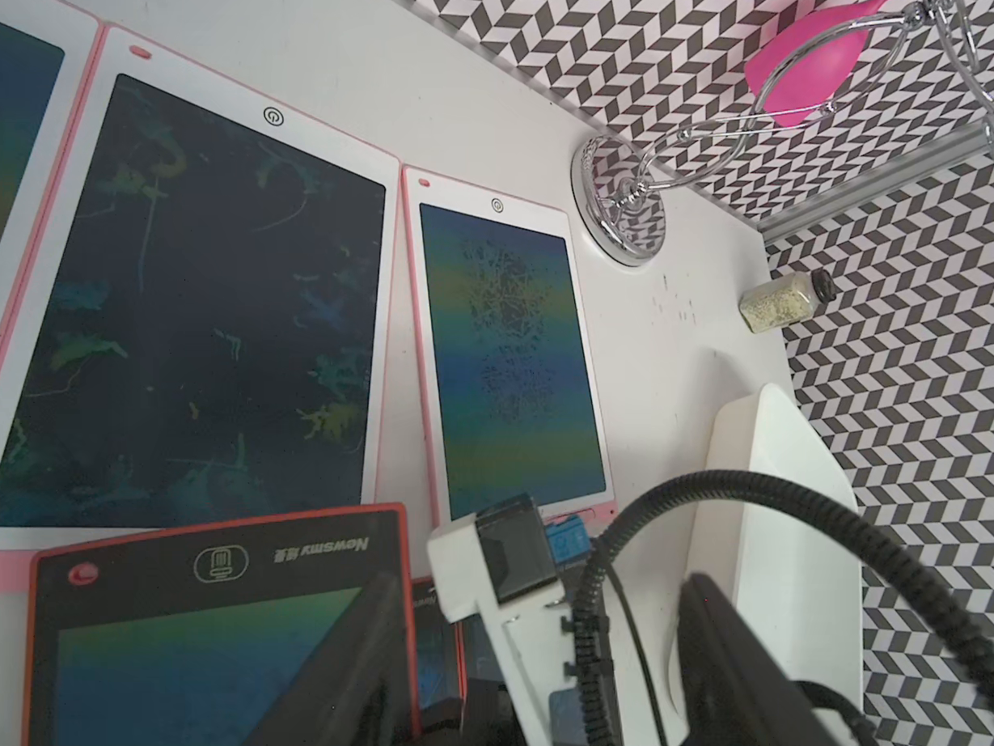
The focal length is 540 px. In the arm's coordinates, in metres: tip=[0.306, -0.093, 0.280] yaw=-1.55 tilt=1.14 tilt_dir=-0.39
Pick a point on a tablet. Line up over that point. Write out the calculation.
Tablet: at (509, 402)
Going straight down, the gripper lands at: (181, 621)
Error right in the image ≈ 0.215 m
Error up in the image ≈ 0.151 m
Image right, in the arm's axes = (cos(yaw), sin(yaw)) = (cos(-1.55), sin(-1.55)) = (0.021, -1.000)
Image up, in the arm's axes = (-sin(yaw), cos(yaw)) = (1.000, 0.021)
Move = error right × image right + error up × image up = 0.215 × (0.021, -1.000) + 0.151 × (1.000, 0.021) = (0.156, -0.212) m
Goal = tip + move = (0.306, -0.093) + (0.156, -0.212) = (0.462, -0.305) m
Distance to move = √(0.156² + (-0.212)²) = 0.263 m
Lined up before moving (within 0.02 m)? 0.263 ≥ 0.02, so no
